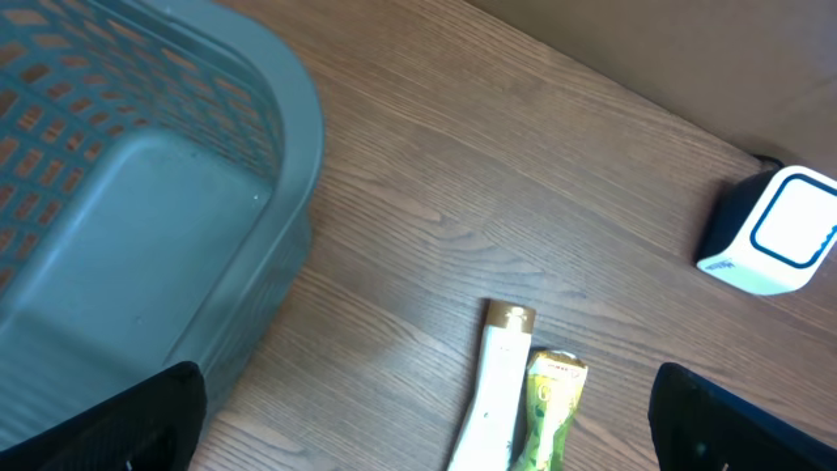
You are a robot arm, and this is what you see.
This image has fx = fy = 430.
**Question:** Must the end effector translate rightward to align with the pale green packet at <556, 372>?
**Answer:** Yes

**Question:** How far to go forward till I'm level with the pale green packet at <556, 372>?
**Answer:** Around 24.7 centimeters

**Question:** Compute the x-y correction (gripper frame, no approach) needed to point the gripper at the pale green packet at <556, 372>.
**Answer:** 13.4 centimeters right, then 23.2 centimeters down

